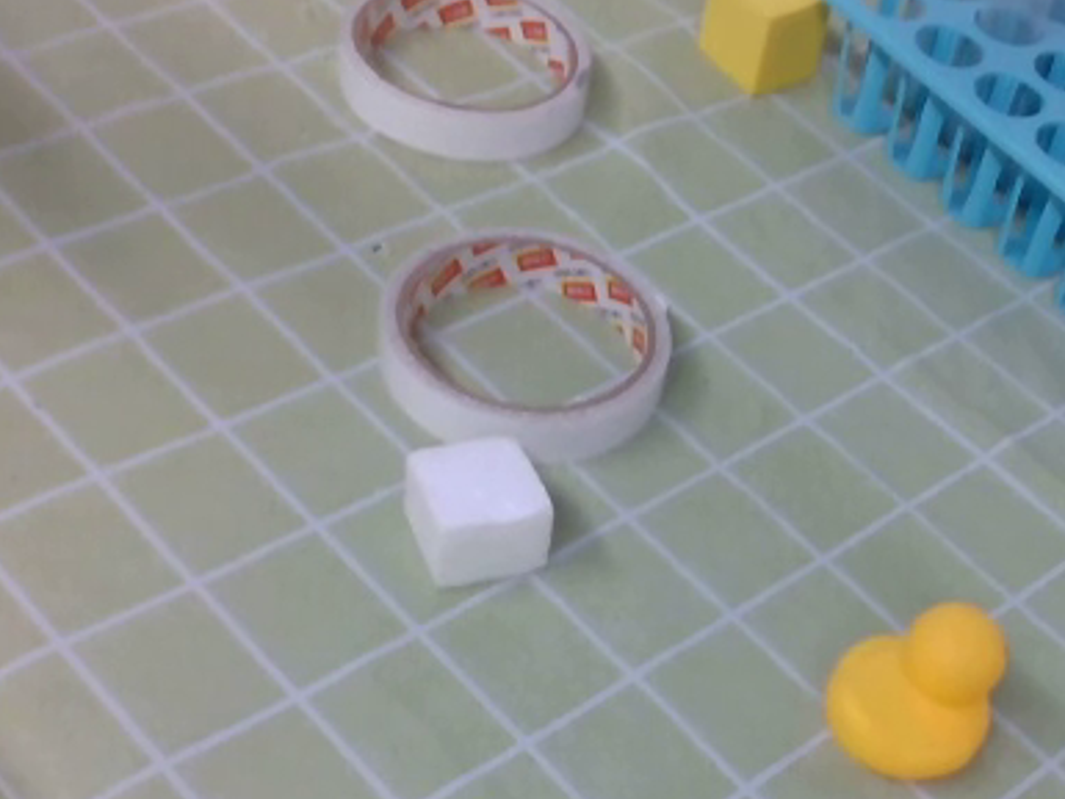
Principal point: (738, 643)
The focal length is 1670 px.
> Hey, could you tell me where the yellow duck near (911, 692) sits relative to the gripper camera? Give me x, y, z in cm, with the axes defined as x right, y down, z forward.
(4.8, 1.4, 46.4)
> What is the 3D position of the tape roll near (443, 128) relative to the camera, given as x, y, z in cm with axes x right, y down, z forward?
(-10.6, -18.5, 60.2)
